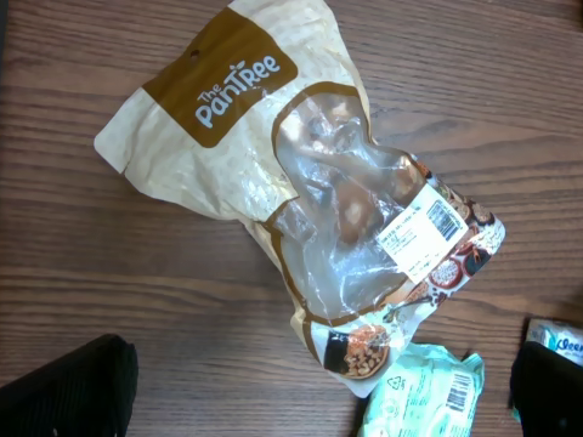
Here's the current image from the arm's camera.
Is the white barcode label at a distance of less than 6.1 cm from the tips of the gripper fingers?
No

